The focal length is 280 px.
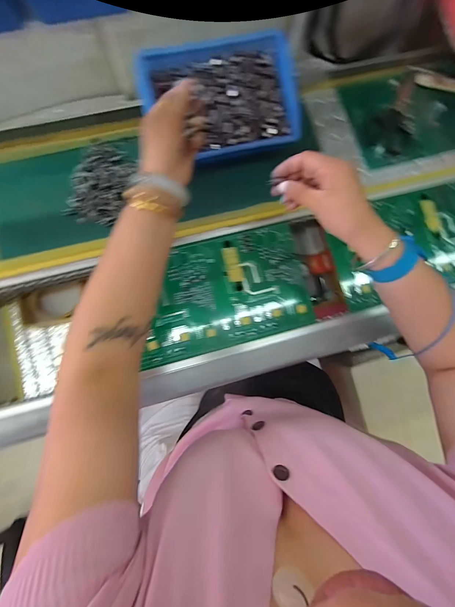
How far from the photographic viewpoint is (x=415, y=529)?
0.635 feet

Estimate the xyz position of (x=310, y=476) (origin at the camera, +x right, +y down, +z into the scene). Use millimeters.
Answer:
(74, 152, 251)

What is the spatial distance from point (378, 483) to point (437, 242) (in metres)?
0.393

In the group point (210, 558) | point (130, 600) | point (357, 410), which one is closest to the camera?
point (130, 600)

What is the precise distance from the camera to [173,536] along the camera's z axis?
199 millimetres

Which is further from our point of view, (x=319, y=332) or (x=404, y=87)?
(x=404, y=87)

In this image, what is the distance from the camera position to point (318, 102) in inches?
18.21

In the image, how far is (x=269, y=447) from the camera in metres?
0.288

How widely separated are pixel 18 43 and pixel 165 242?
45.2 cm

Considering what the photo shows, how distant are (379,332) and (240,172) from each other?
32.9 cm

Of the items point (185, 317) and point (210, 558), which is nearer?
point (210, 558)

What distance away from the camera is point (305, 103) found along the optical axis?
0.466 metres

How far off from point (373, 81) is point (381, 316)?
0.388 metres

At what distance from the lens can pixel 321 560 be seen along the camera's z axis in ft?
0.642

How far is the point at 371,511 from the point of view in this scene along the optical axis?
0.211 m

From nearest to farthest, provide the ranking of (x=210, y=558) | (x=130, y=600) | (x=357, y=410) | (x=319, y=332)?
(x=130, y=600) < (x=210, y=558) < (x=319, y=332) < (x=357, y=410)

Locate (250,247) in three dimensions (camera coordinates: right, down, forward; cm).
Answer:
(3.4, -8.5, 43.5)

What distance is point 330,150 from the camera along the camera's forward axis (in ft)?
1.453

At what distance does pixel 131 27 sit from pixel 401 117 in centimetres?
43.2

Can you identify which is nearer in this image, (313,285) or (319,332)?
(319,332)

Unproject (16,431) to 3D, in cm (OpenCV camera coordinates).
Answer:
(-29.4, 17.9, 39.7)

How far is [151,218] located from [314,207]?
6.85 inches

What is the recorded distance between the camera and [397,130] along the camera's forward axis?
453 mm
